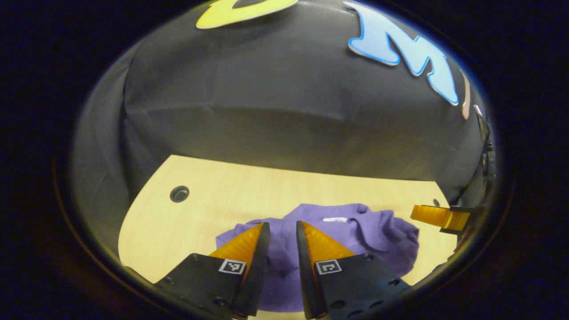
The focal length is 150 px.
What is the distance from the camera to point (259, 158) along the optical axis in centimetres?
38.0

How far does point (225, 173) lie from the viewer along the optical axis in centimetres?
35.1

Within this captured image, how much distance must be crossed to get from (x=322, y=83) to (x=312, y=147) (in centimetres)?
17.3

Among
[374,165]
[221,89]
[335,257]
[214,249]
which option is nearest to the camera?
[335,257]

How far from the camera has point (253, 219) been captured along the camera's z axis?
25.5 cm

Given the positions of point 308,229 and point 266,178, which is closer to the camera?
point 308,229

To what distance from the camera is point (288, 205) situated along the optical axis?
29.5cm

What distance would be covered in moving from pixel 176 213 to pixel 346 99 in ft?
1.51

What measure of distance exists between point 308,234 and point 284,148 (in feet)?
0.86

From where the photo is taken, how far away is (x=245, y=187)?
32.1 centimetres

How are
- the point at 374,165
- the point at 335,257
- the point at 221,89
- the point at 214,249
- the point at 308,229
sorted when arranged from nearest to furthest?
the point at 335,257 < the point at 308,229 < the point at 214,249 < the point at 221,89 < the point at 374,165

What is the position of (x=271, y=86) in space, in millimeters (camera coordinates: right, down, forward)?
(-25, -181, 252)

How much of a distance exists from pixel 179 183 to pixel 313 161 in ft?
1.19

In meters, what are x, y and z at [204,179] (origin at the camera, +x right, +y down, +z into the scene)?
(-0.204, 0.044, 0.321)

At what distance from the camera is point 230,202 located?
28.0 centimetres

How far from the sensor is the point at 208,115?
30.4 cm

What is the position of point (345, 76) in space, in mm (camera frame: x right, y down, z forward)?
(123, -201, 215)

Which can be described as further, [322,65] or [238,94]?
[238,94]

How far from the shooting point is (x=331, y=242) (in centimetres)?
9.6

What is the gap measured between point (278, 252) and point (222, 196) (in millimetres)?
183

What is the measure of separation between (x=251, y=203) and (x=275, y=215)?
0.06m

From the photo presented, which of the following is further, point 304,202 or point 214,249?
point 304,202

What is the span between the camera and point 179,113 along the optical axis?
30.0cm
